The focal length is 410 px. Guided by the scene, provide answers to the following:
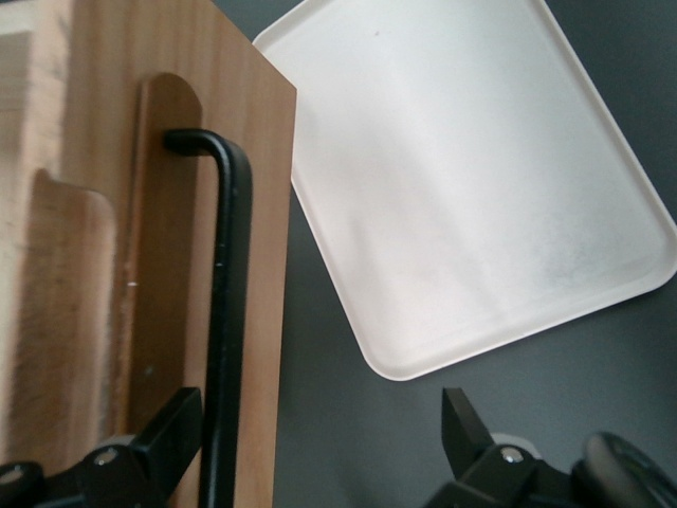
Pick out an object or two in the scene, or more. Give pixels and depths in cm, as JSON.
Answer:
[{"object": "handle bar", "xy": [225, 319], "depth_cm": 14.1}]

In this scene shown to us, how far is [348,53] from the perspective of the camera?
1.308ft

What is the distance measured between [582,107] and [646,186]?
3.15 inches

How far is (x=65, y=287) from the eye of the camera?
0.419ft

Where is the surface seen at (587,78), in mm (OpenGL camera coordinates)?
(197, 142, -326)

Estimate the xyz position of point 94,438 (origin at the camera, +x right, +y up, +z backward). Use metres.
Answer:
(-0.080, -0.060, -0.131)

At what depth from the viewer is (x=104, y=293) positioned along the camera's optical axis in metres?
0.137

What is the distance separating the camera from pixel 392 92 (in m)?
0.383

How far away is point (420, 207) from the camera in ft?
1.225

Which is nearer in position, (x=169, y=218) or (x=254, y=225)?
(x=169, y=218)

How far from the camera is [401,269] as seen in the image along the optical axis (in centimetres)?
37.9

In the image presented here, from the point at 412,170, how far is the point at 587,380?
0.229 m

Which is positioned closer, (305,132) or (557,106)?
(557,106)

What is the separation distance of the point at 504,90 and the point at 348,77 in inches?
5.74

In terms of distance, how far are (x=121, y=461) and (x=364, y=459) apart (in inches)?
13.23

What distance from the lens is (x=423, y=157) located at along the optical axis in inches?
14.69

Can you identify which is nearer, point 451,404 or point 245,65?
point 451,404

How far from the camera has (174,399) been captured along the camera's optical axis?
130 millimetres
